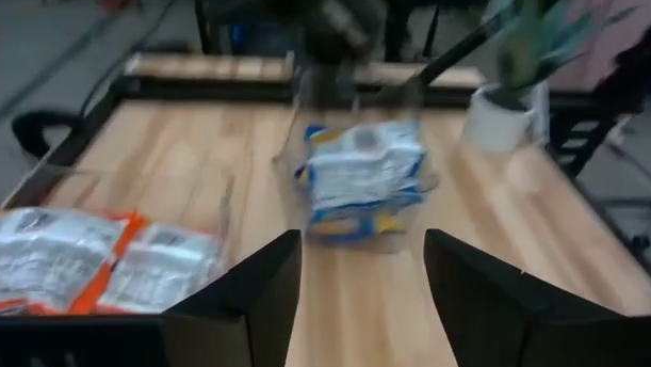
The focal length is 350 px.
Tell me which of the spot at column 612, row 265 and the spot at column 450, row 115 is more distant from the lens. the spot at column 450, row 115
Tell me which of the spot at column 81, row 244 and the spot at column 237, row 72 is more distant from the lens. the spot at column 237, row 72
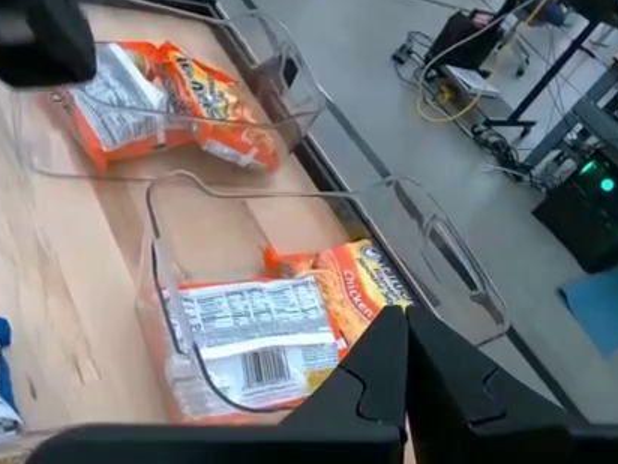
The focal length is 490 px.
Tell me which of the spot at column 261, row 92 and the spot at column 557, row 30 is more distant from the lens. the spot at column 557, row 30
Tell me which of the spot at column 251, row 47 and the spot at column 458, row 189 is more distant from the lens. the spot at column 458, row 189
